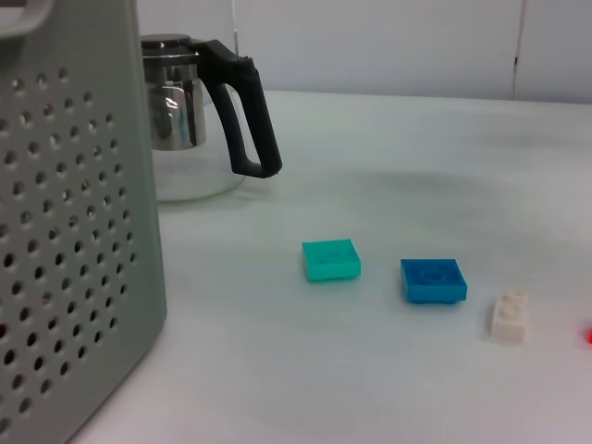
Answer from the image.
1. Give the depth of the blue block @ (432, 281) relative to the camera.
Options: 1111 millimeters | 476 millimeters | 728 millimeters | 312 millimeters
312 millimeters
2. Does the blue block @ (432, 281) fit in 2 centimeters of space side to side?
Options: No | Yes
No
